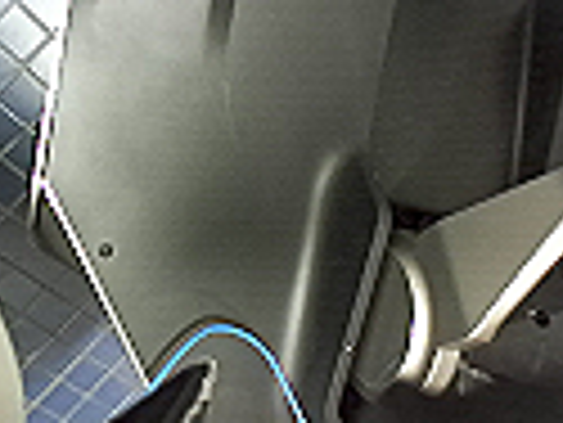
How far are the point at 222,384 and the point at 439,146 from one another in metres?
0.285

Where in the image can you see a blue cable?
[222, 330]

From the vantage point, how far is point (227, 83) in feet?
0.925

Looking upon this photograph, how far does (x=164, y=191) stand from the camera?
27.3cm

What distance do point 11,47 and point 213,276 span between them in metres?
0.417

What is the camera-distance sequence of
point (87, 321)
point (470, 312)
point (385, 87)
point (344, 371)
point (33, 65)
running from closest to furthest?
point (470, 312), point (344, 371), point (385, 87), point (33, 65), point (87, 321)

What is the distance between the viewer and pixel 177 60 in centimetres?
26.8

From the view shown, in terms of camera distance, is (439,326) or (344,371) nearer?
(439,326)

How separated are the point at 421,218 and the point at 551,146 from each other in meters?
0.145

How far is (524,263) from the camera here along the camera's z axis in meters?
0.229

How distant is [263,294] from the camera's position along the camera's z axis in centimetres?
30.5

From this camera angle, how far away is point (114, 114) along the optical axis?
25.8cm

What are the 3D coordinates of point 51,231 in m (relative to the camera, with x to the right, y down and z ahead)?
(-0.154, 0.014, 0.261)

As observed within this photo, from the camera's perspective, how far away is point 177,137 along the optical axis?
274 mm

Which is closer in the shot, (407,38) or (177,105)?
(177,105)

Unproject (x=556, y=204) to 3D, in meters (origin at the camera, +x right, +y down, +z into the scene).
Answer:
(0.148, -0.003, 0.225)

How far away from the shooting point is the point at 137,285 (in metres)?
0.271

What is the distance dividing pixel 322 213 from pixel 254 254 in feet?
0.195
